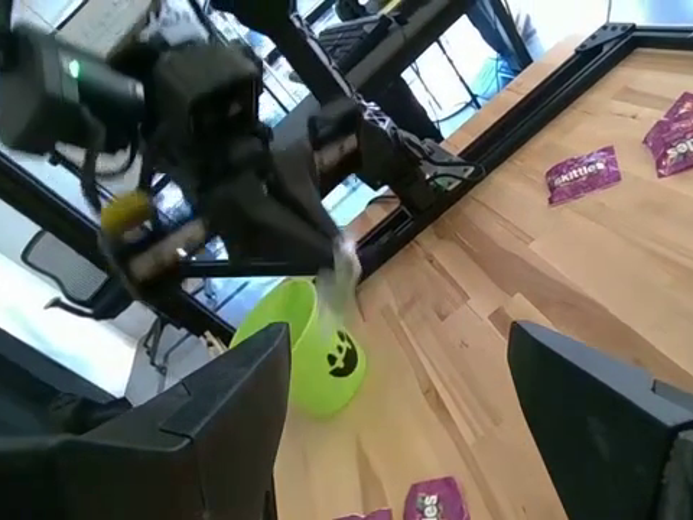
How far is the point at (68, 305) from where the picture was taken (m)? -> approx. 3.03 metres
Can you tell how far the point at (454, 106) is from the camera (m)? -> approx. 2.83 metres
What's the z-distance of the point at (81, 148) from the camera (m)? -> approx. 0.28 metres
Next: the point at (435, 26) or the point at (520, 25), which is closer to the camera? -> the point at (435, 26)
